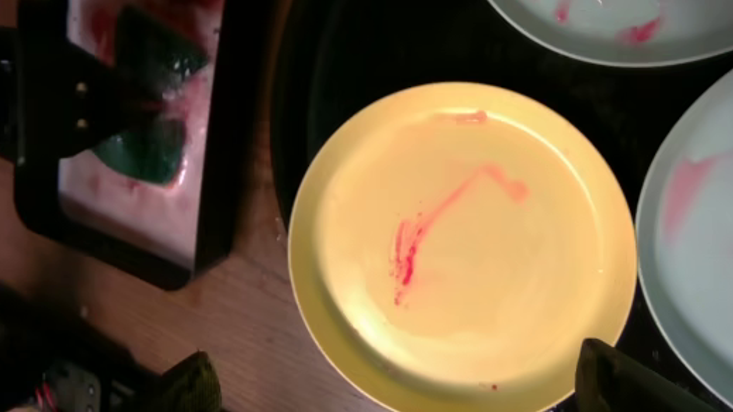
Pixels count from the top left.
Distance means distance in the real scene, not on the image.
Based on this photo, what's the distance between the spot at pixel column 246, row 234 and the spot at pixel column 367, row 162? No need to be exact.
Approximately 11 centimeters.
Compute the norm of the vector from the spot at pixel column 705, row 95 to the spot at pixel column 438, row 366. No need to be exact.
Approximately 19 centimeters.
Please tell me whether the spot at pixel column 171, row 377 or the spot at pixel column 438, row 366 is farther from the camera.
The spot at pixel column 438, row 366.
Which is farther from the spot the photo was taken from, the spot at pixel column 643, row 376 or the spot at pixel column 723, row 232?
The spot at pixel column 723, row 232.
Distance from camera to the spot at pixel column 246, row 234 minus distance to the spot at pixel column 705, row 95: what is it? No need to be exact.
Approximately 13 centimeters.
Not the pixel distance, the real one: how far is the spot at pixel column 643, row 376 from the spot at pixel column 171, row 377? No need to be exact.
Approximately 8 centimeters.
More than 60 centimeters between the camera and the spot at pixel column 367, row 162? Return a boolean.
False
